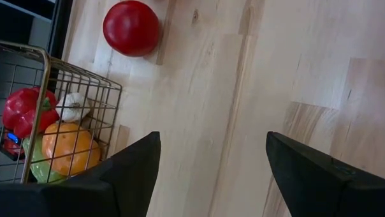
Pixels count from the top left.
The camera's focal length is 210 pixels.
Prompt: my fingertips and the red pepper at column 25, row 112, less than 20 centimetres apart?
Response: No.

